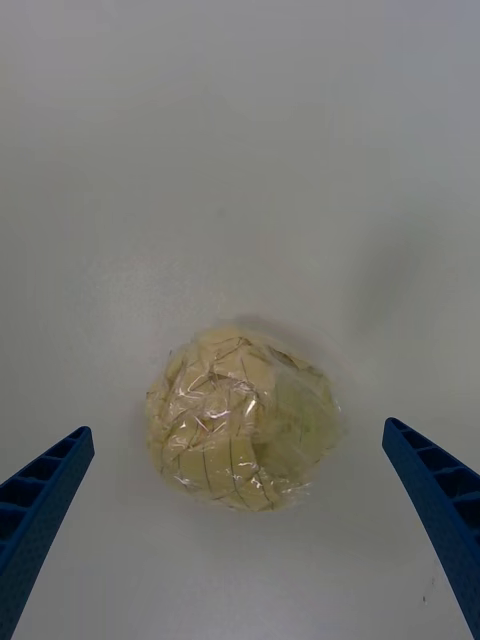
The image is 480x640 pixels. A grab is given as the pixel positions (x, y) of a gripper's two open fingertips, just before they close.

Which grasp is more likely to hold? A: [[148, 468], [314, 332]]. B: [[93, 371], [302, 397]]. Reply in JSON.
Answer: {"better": "A", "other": "finger_hits_object"}

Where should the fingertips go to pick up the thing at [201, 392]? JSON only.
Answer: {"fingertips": [[116, 389], [355, 426]]}

